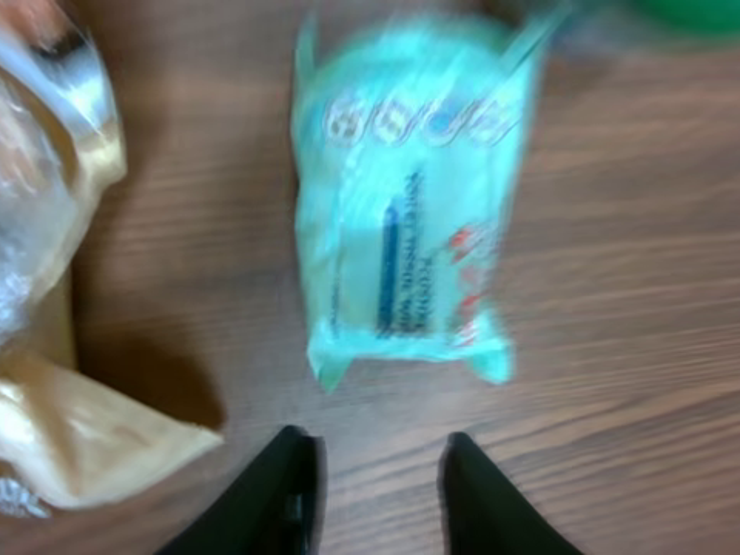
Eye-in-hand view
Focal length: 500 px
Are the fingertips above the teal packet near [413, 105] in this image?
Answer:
no
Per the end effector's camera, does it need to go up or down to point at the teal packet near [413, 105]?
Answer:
up
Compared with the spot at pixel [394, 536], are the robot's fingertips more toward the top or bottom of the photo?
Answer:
top
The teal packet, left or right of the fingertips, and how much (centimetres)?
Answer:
right by 1.2
